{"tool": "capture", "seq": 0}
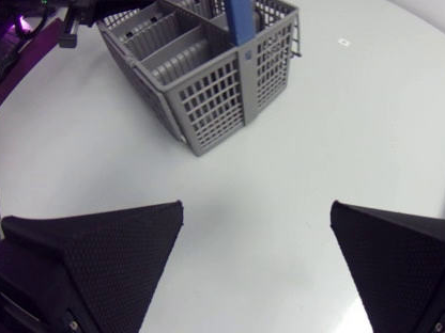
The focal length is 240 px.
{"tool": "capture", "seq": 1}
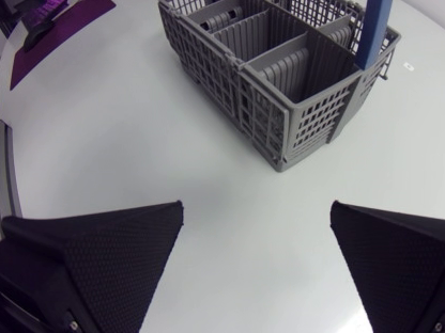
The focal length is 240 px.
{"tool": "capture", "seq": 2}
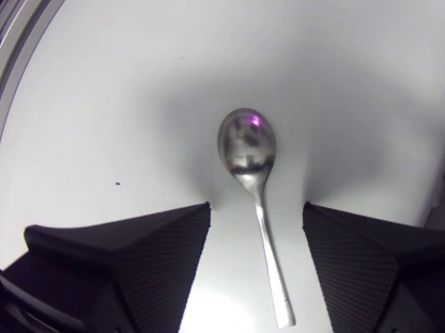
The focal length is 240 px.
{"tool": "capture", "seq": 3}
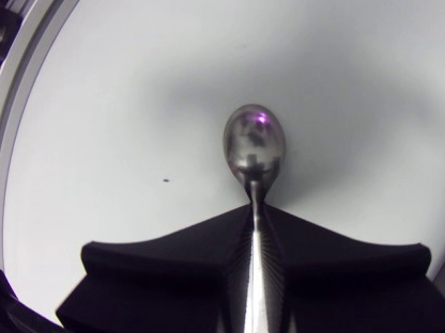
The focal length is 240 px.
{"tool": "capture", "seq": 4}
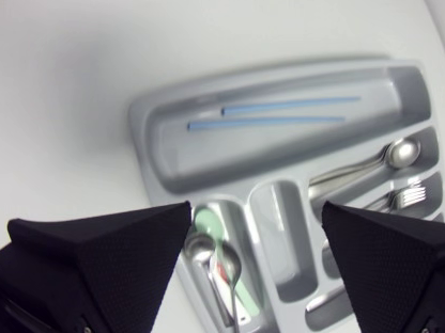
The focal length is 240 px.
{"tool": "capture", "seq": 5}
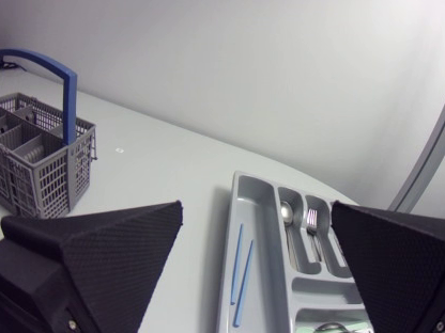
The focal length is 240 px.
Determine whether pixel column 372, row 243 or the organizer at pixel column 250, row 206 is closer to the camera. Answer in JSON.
{"estimate": "pixel column 372, row 243"}
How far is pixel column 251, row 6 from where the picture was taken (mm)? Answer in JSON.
{"estimate_mm": 597}
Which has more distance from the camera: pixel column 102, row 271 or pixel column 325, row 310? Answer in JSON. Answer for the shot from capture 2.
{"estimate": "pixel column 325, row 310"}
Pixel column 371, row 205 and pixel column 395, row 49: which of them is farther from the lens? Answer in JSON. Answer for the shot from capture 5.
{"estimate": "pixel column 371, row 205"}
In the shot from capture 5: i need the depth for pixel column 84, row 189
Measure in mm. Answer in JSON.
{"estimate_mm": 361}
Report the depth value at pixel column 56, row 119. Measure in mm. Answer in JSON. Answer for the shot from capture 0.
{"estimate_mm": 341}
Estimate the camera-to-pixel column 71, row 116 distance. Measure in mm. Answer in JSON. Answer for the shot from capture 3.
{"estimate_mm": 140}
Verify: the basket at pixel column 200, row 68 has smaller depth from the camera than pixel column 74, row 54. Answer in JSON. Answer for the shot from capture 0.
{"estimate": true}
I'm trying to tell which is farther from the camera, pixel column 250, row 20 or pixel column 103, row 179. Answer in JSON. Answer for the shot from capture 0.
{"estimate": "pixel column 103, row 179"}
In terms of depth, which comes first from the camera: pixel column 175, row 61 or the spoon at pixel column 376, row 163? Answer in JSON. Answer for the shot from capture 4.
{"estimate": "pixel column 175, row 61"}
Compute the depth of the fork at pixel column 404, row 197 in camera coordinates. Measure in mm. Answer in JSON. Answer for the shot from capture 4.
{"estimate_mm": 270}
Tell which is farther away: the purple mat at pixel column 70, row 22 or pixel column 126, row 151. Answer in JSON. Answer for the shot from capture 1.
{"estimate": "purple mat at pixel column 70, row 22"}
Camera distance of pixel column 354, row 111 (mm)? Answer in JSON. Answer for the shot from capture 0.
{"estimate_mm": 261}
